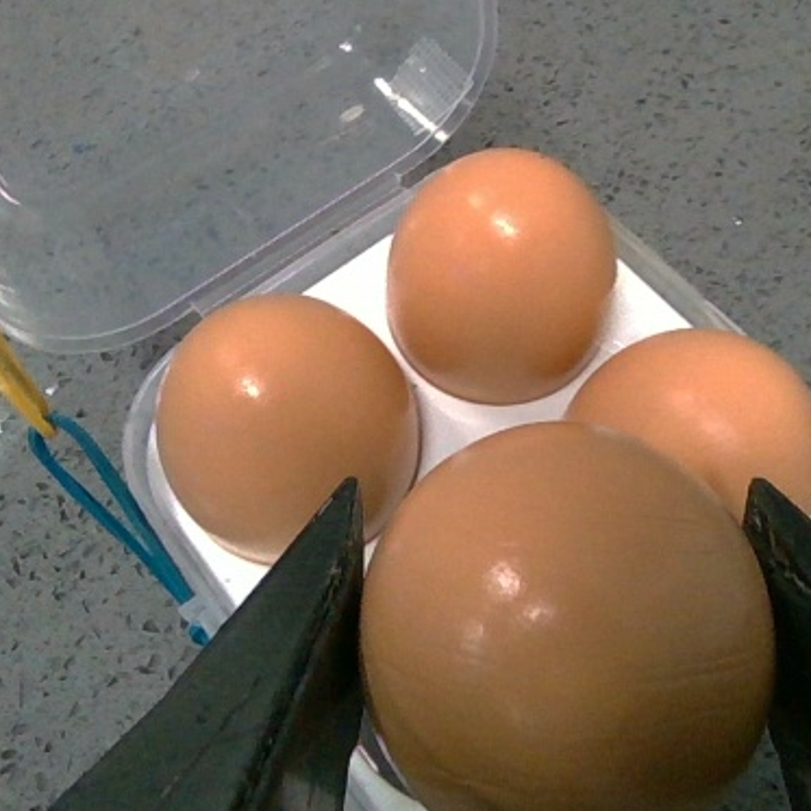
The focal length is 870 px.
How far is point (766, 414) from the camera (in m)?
0.125
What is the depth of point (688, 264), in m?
0.207
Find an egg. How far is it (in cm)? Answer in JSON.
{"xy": [570, 635], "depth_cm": 7.2}
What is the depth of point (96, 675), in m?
0.162
